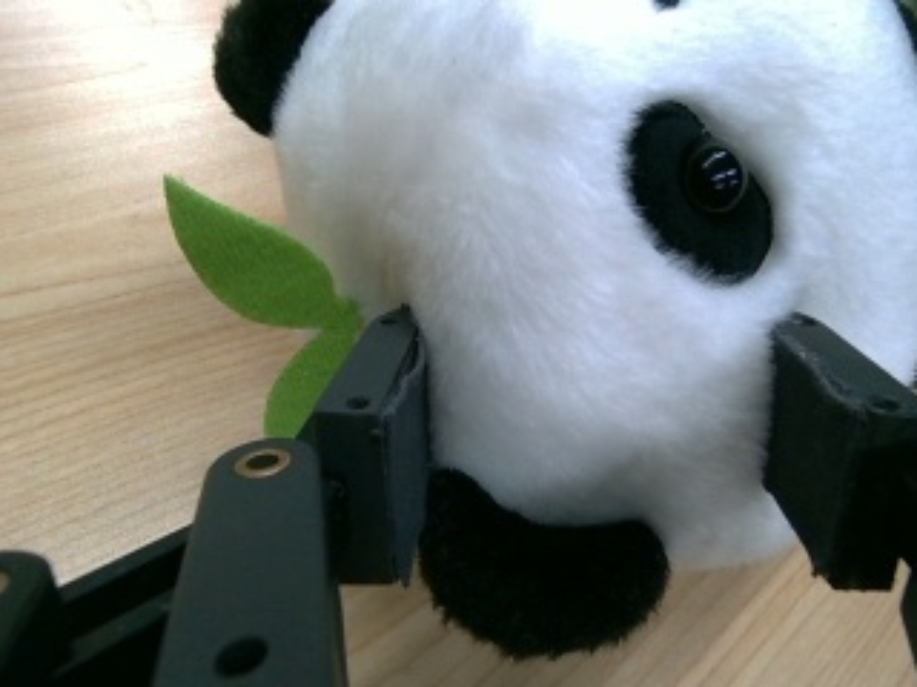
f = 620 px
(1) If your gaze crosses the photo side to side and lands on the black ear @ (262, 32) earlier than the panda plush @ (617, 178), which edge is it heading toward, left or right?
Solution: Right.
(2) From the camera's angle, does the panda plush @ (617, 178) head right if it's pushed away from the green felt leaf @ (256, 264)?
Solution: Yes.
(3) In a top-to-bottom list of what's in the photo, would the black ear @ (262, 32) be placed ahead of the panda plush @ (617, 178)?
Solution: Yes.
